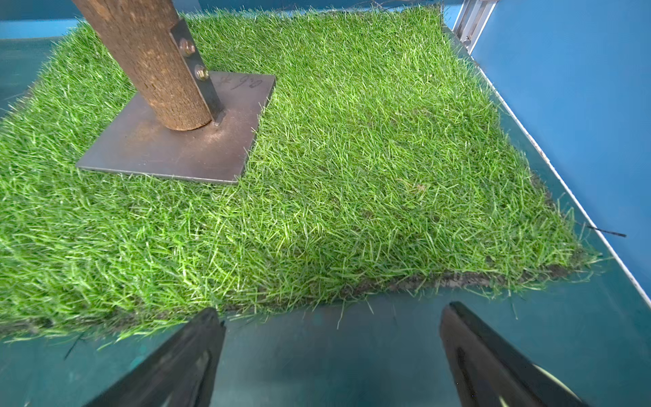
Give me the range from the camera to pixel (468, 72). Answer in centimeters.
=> 27.4 cm
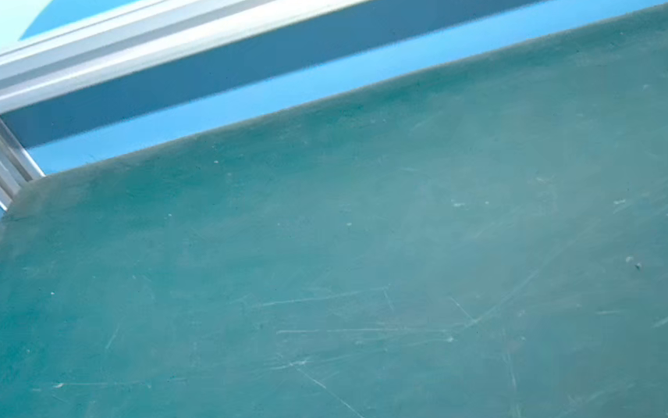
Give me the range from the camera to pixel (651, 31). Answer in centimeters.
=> 33.4 cm
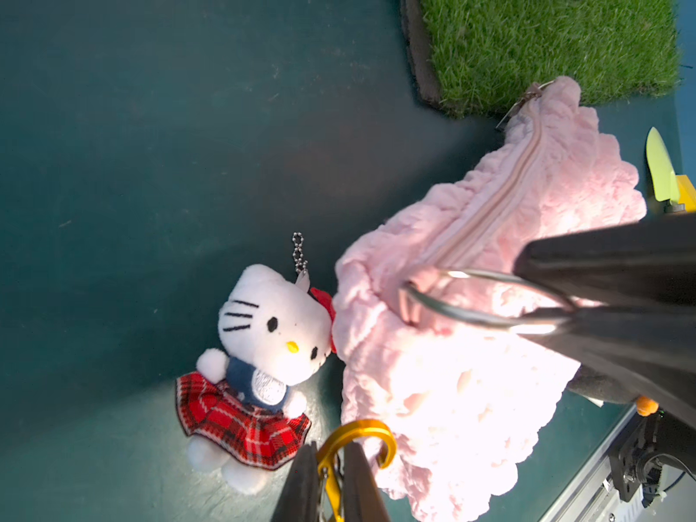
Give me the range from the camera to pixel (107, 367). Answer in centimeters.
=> 11.9 cm
